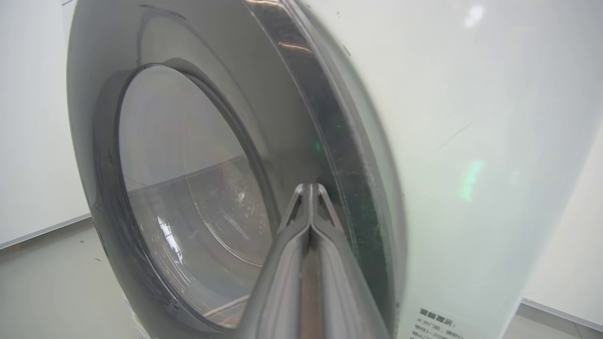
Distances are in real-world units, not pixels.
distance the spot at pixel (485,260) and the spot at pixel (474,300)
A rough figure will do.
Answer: About 27 mm.
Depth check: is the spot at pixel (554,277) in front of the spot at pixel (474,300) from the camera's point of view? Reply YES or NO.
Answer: NO
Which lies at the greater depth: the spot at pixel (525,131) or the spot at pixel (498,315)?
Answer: The spot at pixel (498,315) lies farther out.
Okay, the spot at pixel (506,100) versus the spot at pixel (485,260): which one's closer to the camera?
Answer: That's the spot at pixel (506,100).
